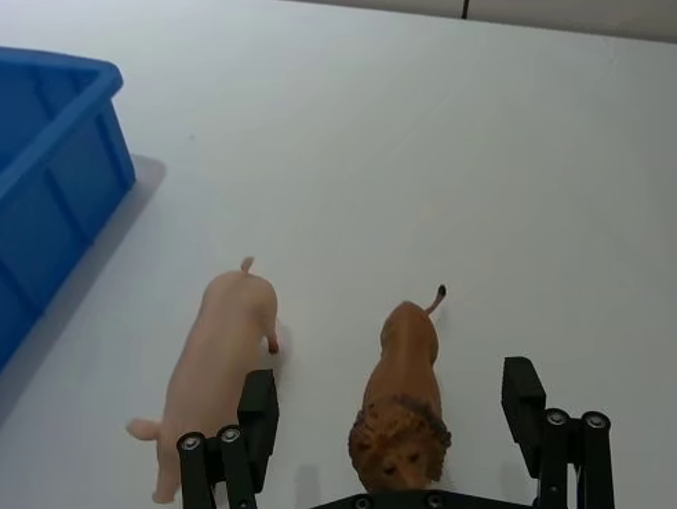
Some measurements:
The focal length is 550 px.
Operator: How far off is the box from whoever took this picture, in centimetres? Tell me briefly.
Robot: Estimated at 29.6 cm.
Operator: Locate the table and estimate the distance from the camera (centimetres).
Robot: [652, 157], 35.1 cm
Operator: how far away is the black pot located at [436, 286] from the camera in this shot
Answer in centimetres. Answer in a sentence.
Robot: I can't answer that: there isn't a black pot in the photo.
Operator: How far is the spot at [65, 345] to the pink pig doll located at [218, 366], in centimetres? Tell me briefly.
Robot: approx 10.3 cm
